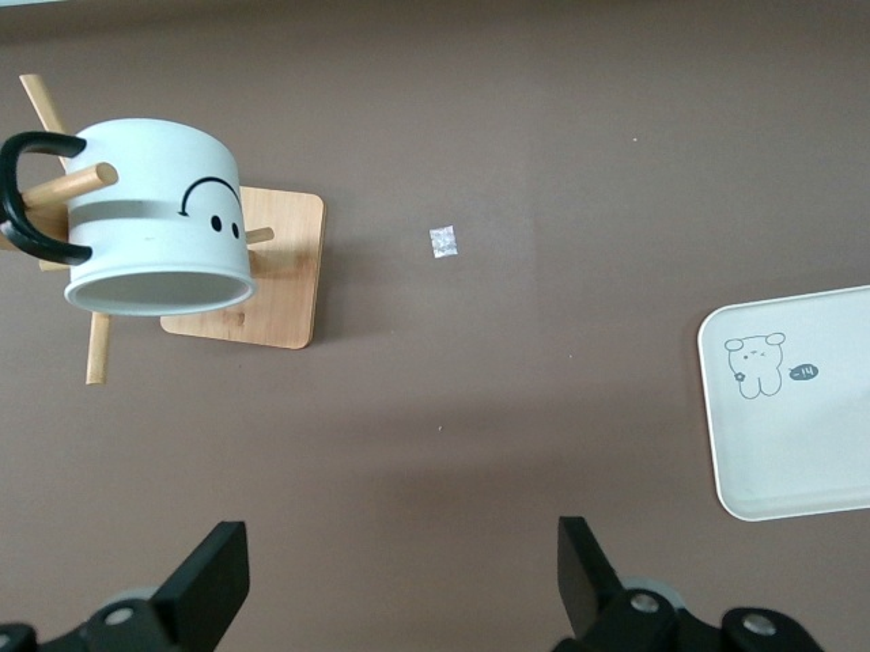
need to line the fingers up with the small white scrap located at (x=442, y=237), which way, left or right?
right
Would you say the end effector should go up or down, in its camera view, to point directly at the small white scrap located at (x=442, y=237)?
up
What's the left-right separation from the fingertips to the cup located at (x=155, y=247)? Give it in centimetres. A rough figure will do. Leave out the unit. Positive means right.
-13
To have my jaws aim straight at the cup located at (x=155, y=247), which way in my camera view: up or down?
up
